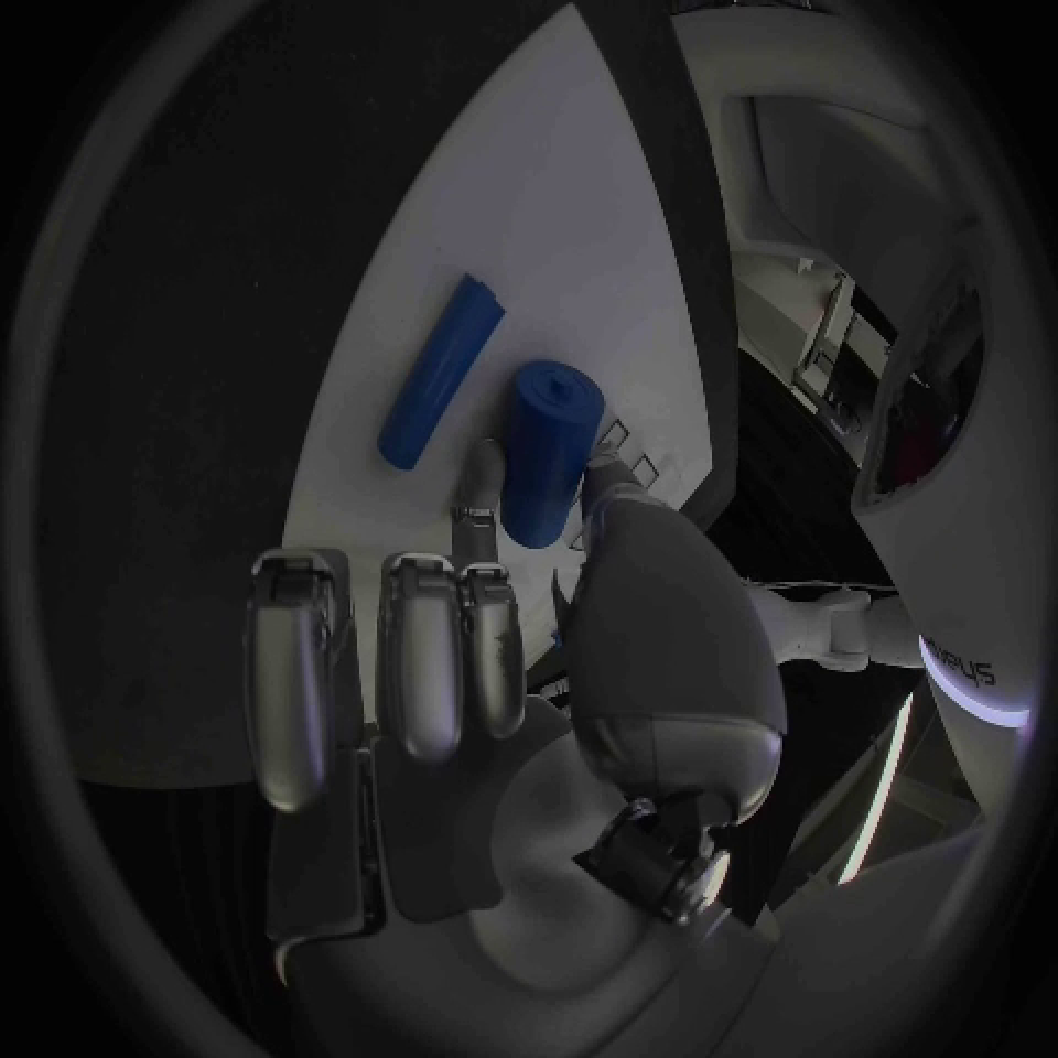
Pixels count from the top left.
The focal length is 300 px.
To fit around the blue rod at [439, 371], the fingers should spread 1.6 cm.
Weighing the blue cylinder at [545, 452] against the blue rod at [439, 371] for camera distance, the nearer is the blue rod.
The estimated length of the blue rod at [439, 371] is 5.3 cm.
